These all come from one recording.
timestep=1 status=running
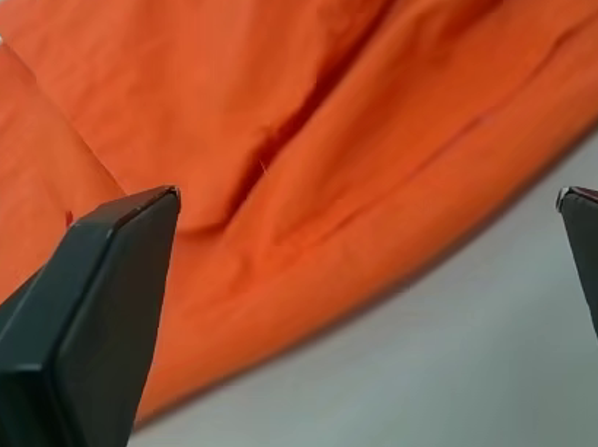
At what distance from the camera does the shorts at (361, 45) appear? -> ~8.7 in
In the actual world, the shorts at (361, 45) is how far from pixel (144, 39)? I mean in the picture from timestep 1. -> ~4.4 in
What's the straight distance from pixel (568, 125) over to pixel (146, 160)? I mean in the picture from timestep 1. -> ~6.3 in
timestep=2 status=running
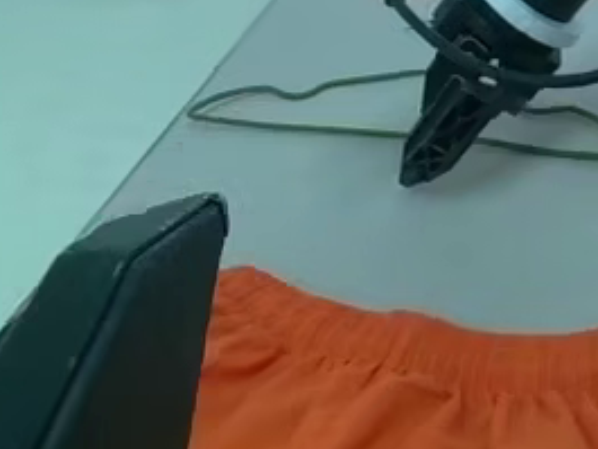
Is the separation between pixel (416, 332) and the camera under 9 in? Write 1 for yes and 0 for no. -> 0
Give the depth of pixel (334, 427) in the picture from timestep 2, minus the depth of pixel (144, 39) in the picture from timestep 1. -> 2.5 in
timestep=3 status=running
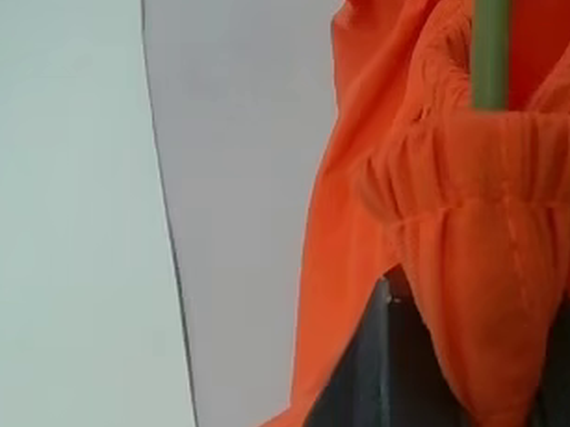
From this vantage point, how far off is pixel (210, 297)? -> ~12.9 in
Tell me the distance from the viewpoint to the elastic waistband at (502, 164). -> ~2.4 in
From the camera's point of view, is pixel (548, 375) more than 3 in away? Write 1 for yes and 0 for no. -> 0
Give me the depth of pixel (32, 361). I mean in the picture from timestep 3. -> ~14.9 in
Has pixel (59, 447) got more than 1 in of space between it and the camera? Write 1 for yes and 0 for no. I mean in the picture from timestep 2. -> 1
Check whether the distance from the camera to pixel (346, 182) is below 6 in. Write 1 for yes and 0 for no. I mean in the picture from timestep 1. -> 0
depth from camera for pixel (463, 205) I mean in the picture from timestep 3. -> ~2.4 in
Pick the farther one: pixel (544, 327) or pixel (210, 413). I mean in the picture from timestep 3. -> pixel (210, 413)
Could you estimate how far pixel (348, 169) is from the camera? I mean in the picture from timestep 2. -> ~20.0 in
